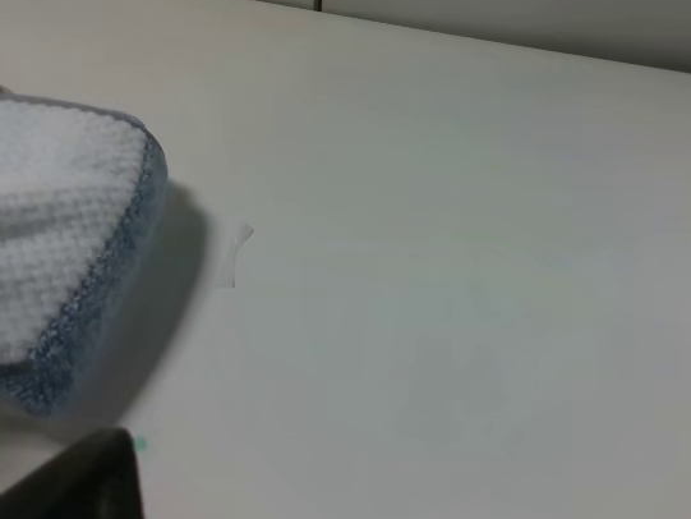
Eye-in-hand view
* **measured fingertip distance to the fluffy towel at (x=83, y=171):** 13.6 inches
